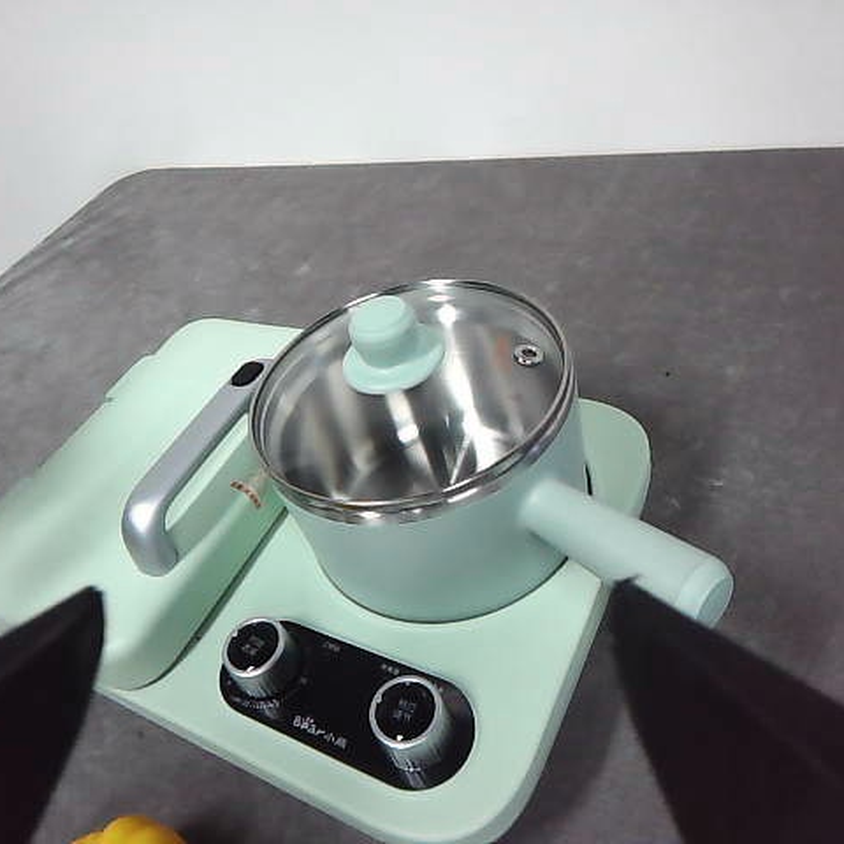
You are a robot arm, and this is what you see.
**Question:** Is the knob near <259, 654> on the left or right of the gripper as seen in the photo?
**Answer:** left

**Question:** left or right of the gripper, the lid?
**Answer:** right

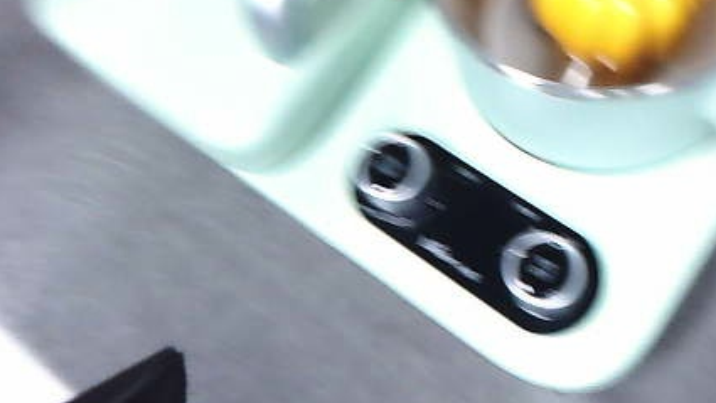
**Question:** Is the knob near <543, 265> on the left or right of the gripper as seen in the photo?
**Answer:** right

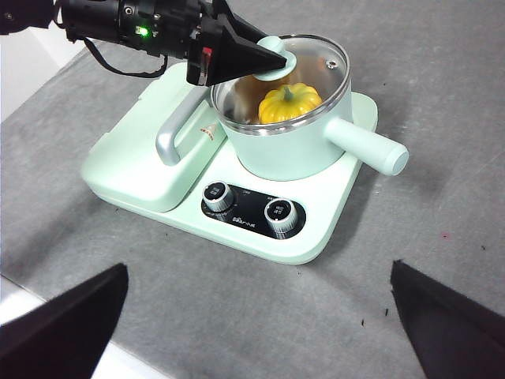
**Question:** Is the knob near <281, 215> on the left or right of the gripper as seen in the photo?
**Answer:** right

